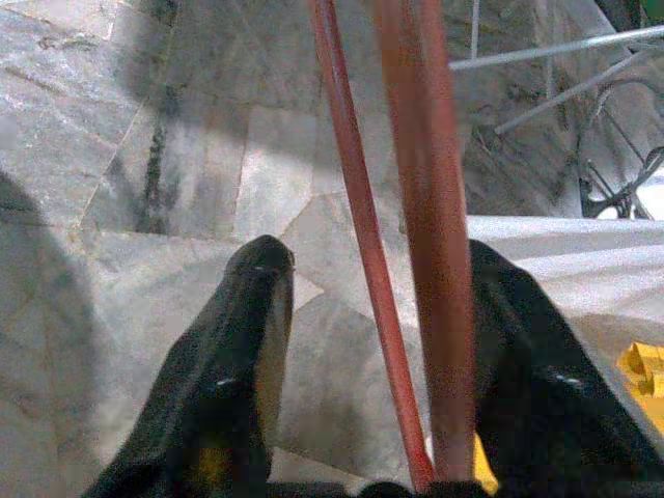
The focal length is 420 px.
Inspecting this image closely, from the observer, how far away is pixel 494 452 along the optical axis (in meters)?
0.067

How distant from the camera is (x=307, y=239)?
0.849 m

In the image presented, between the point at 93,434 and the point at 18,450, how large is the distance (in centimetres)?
9.0

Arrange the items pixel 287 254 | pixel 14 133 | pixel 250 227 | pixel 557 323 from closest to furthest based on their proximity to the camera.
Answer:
1. pixel 557 323
2. pixel 287 254
3. pixel 14 133
4. pixel 250 227

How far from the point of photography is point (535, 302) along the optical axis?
69 mm

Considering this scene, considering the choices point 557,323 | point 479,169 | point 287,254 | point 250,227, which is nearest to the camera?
point 557,323

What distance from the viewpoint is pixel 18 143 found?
1.966 ft

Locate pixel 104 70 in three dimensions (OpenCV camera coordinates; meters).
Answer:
(-0.367, -0.280, 0.670)

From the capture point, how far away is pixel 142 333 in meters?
0.665

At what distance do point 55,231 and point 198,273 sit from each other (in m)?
0.218

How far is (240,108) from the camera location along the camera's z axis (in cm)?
79.3

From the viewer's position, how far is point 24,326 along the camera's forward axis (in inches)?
23.36

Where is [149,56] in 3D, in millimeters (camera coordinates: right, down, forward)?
(-312, -320, 711)

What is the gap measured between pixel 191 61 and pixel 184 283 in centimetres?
39.8

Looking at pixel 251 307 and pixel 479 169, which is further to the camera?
pixel 479 169

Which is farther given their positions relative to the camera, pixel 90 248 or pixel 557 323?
pixel 90 248

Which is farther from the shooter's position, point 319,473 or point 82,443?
point 319,473

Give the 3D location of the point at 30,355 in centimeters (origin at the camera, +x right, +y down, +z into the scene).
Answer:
(-43.2, 15.9, 59.7)

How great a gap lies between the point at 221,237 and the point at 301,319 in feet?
0.737

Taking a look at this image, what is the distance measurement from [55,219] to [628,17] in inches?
44.17

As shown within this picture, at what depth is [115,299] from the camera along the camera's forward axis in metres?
0.649

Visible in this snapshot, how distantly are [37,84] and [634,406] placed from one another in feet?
2.566

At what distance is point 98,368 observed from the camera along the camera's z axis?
2.099ft
